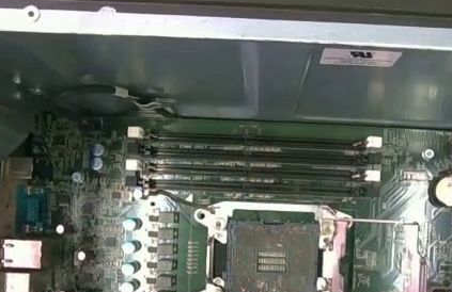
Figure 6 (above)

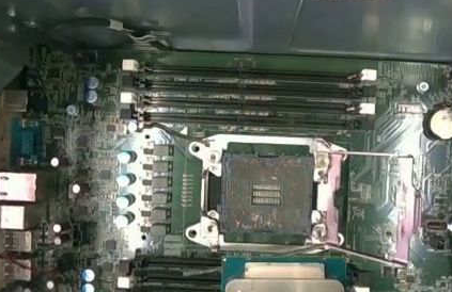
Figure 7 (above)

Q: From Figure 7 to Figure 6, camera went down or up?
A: up
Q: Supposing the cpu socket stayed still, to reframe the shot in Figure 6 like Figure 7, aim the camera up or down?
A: down
